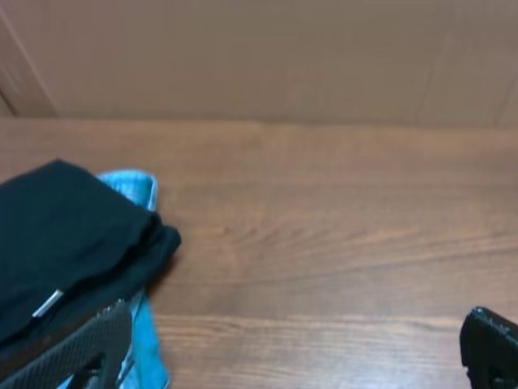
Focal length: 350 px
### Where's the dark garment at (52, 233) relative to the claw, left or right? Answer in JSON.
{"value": "left"}

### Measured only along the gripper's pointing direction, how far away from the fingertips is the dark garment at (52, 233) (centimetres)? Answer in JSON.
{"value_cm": 23.1}

